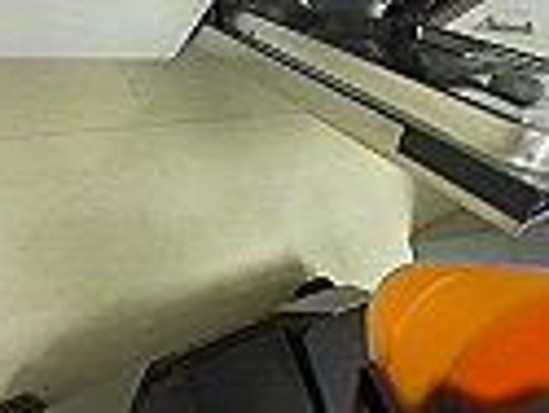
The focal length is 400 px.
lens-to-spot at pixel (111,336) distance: 77.0 cm
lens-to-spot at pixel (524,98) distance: 35.0 cm
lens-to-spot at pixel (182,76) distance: 91.6 cm
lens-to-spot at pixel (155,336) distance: 80.6 cm
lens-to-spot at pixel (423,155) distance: 37.3 cm
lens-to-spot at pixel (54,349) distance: 72.5 cm
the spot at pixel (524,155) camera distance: 32.2 cm
